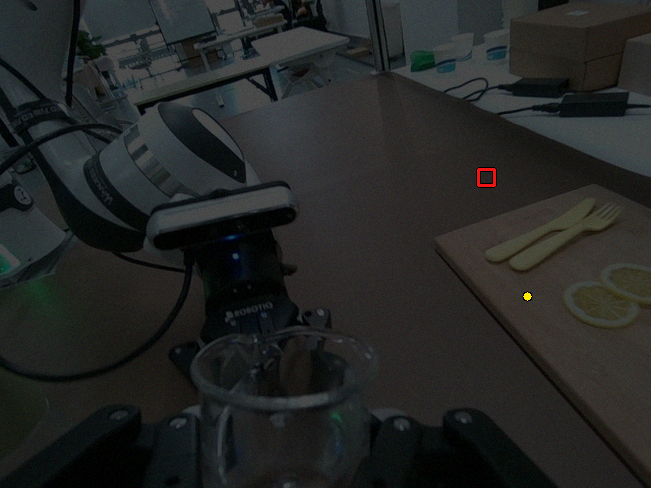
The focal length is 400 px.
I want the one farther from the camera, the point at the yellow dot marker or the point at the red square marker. the point at the red square marker
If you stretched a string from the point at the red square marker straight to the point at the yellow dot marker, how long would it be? around 29.9 cm
